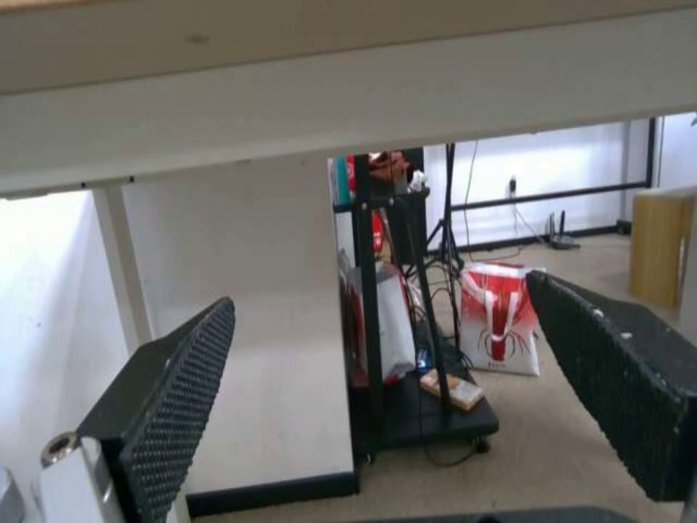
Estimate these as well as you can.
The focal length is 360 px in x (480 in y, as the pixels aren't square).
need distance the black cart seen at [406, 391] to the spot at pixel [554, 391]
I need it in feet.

1.8 ft.

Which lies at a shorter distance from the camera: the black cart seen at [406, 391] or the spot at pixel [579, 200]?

The black cart seen at [406, 391].

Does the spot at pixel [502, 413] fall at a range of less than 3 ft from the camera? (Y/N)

N.

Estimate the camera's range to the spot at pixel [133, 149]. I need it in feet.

0.8 ft.

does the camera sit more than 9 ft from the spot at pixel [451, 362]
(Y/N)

N.

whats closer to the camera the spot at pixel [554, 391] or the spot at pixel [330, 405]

The spot at pixel [330, 405].

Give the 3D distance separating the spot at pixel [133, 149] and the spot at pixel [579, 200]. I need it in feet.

11.5 ft.

